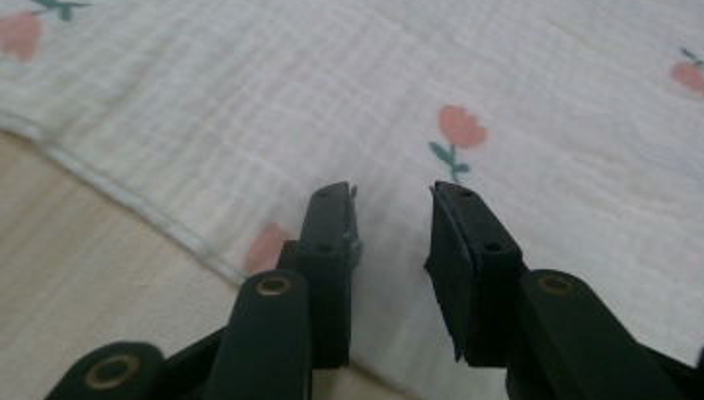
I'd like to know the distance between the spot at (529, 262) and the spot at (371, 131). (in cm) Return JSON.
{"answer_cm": 6.3}
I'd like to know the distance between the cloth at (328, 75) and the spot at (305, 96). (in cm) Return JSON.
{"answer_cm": 1.2}
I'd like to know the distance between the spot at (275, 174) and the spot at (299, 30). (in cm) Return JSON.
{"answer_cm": 5.6}
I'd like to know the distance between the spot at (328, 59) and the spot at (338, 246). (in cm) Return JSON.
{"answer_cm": 8.7}
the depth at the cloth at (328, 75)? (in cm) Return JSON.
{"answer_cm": 14.0}
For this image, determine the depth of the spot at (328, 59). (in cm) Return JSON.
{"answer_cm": 14.2}
